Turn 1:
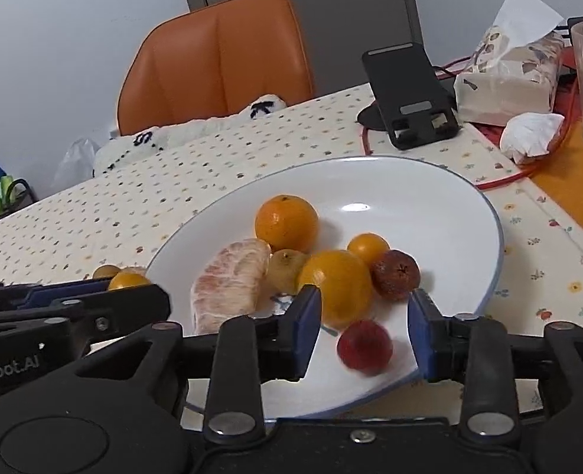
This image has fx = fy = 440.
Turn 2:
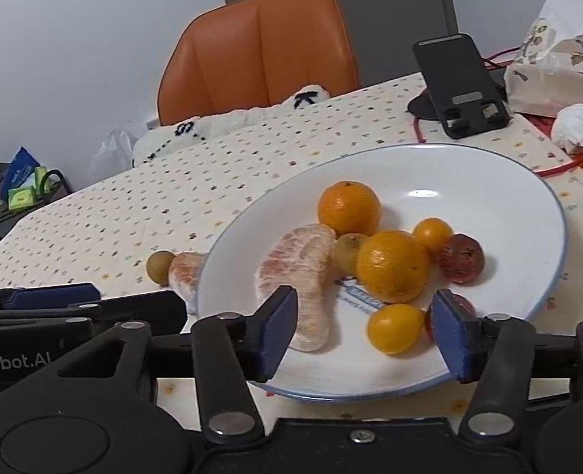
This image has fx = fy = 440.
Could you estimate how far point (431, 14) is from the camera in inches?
The depth of point (431, 14) is 62.1 inches.

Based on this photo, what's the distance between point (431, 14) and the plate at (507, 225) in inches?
The distance from point (431, 14) to the plate at (507, 225) is 66.2 inches.

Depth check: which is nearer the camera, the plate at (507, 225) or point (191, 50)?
Looking at the plate at (507, 225) and point (191, 50), what sits nearer the lens is the plate at (507, 225).

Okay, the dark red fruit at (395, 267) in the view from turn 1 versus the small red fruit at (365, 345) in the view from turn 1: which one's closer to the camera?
In the comparison between the dark red fruit at (395, 267) in the view from turn 1 and the small red fruit at (365, 345) in the view from turn 1, the closer to the camera is the small red fruit.

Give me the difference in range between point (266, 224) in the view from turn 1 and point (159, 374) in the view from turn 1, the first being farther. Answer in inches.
The range offset of point (266, 224) in the view from turn 1 beyond point (159, 374) in the view from turn 1 is 7.9 inches.

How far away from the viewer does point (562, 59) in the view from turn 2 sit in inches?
Point (562, 59) in the view from turn 2 has a depth from the camera of 12.1 inches.

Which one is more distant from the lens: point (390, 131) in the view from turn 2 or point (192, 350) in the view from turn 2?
Comparing how far point (390, 131) in the view from turn 2 and point (192, 350) in the view from turn 2 are from the camera, the farther is point (390, 131) in the view from turn 2.

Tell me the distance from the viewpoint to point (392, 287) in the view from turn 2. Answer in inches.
The distance from the camera to point (392, 287) in the view from turn 2 is 8.5 inches.

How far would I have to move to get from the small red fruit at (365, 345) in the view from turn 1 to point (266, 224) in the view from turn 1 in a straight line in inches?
Point (266, 224) in the view from turn 1 lies at a distance from the small red fruit at (365, 345) in the view from turn 1 of about 4.6 inches.

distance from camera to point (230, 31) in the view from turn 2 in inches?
The distance between the camera and point (230, 31) in the view from turn 2 comes out to 33.8 inches.

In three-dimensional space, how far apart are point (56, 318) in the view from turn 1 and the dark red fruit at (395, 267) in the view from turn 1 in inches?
The dark red fruit at (395, 267) in the view from turn 1 lies at a distance from point (56, 318) in the view from turn 1 of about 6.4 inches.

